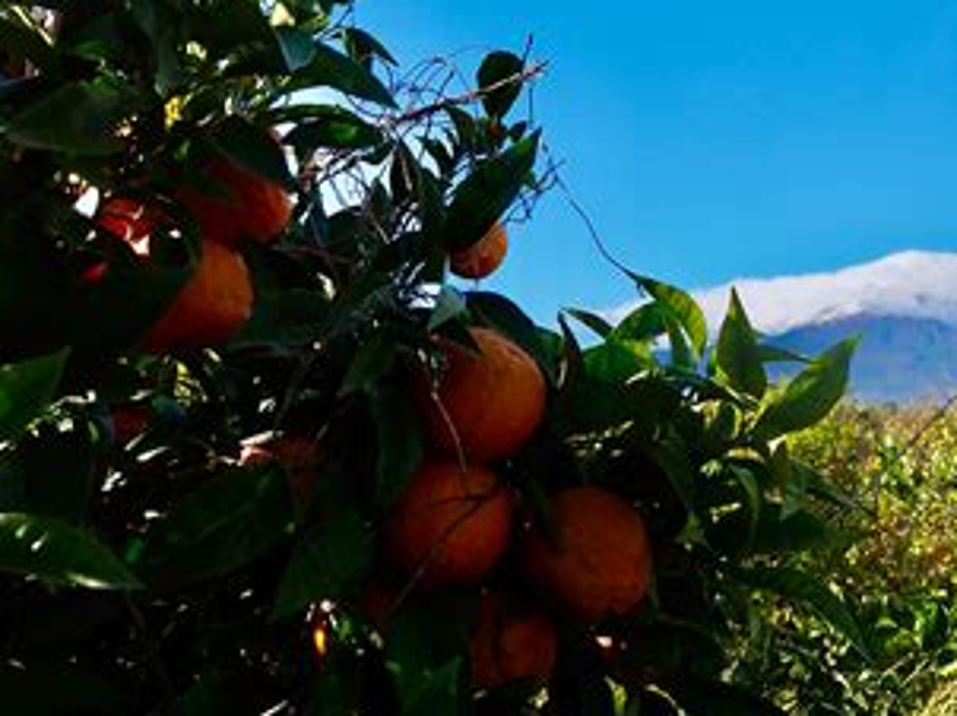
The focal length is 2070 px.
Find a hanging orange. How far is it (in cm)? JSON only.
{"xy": [448, 524], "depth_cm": 116.7}
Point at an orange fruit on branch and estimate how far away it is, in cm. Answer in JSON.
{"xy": [590, 556], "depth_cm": 119.9}
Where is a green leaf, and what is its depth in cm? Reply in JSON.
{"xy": [17, 556], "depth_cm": 93.2}
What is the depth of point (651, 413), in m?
1.24
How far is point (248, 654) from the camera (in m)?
1.25
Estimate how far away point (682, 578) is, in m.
1.32
